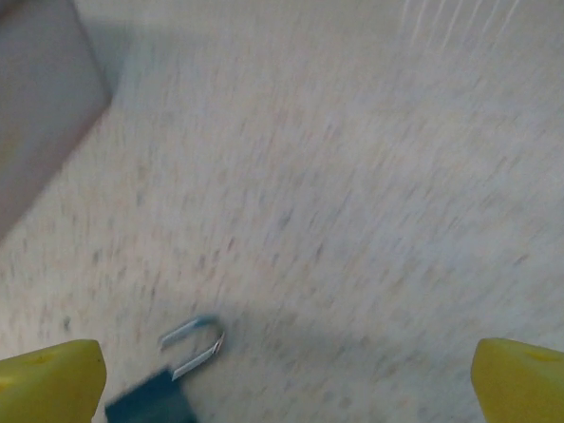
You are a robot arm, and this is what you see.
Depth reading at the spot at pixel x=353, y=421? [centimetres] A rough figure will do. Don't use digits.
Thirteen centimetres.
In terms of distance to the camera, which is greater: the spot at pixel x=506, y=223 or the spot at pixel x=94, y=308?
The spot at pixel x=506, y=223.
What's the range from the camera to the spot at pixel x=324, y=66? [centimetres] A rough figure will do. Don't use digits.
Twenty-six centimetres.
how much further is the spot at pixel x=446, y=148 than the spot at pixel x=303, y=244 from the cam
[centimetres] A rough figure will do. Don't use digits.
Four centimetres.
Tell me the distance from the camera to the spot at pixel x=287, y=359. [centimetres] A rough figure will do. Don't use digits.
Fourteen centimetres.
